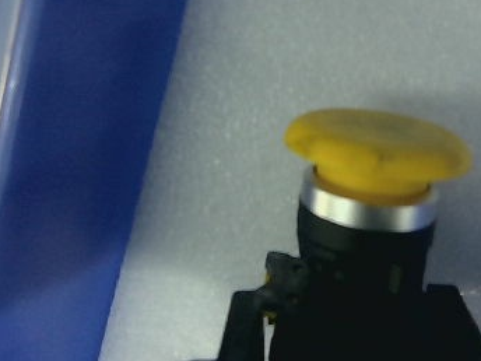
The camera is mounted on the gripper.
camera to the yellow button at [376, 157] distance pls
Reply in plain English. From the viewpoint of this photo, the yellow button at [376, 157] is 5.0 in away.
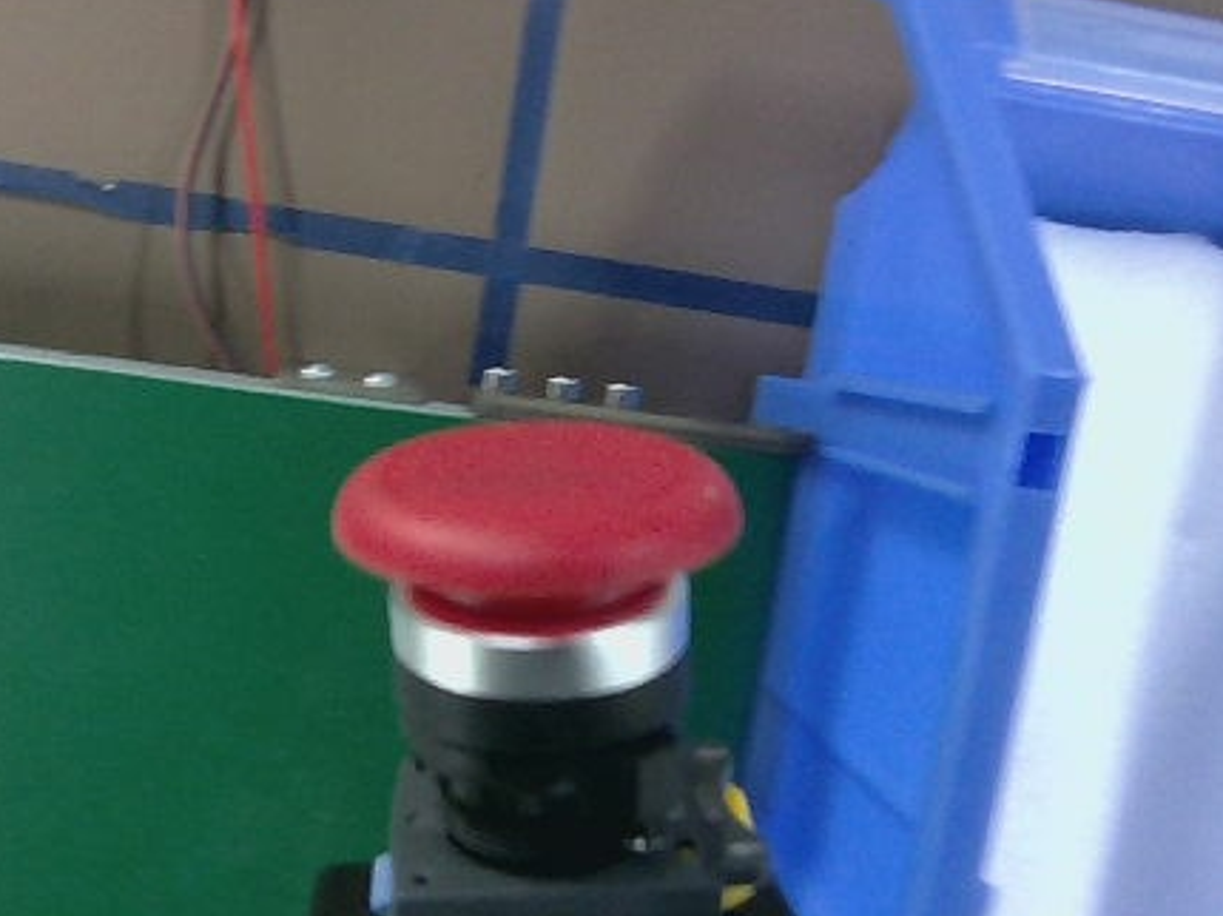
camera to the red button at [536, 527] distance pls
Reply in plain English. From the viewpoint of this photo, the red button at [536, 527] is 5.1 in away.
